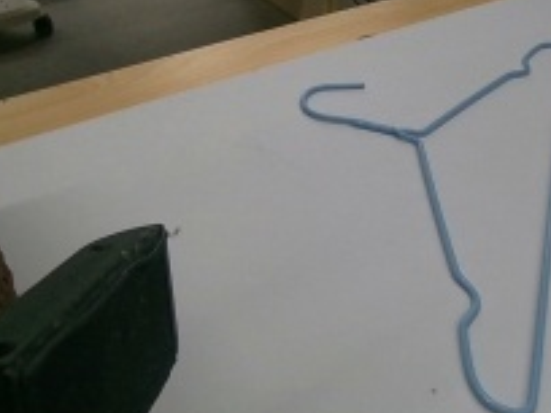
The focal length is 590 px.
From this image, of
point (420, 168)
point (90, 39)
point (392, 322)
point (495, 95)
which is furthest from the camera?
point (90, 39)

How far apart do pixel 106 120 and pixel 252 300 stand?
20.6 cm

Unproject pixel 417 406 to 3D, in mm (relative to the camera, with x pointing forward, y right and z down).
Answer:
(264, 66, 93)

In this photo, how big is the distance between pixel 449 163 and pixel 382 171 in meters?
0.049

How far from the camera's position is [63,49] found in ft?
5.861

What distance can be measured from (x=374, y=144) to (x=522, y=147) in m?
0.109

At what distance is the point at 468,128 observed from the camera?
16.80 inches

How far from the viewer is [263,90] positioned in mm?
475

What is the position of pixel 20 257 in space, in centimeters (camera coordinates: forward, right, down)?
(35.0, -13.9, 2.9)

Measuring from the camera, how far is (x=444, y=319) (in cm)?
29.9

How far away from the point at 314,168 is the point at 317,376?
160 millimetres

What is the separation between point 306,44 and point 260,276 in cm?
31.2

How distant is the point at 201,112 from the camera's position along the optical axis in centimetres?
45.3

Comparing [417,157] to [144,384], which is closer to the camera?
[144,384]

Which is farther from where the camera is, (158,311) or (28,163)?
(28,163)

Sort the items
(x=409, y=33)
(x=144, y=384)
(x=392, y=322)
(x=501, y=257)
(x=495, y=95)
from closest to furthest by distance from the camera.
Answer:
(x=144, y=384), (x=392, y=322), (x=501, y=257), (x=495, y=95), (x=409, y=33)

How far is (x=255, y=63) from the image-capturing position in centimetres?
54.5

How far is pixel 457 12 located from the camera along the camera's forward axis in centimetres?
57.7

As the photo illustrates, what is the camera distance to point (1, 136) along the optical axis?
47.1cm

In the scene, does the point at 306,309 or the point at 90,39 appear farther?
the point at 90,39

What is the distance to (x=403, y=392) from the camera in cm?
27.0

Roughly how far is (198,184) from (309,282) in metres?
0.110

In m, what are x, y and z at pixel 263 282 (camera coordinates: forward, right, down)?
(0.327, -0.006, 0.042)
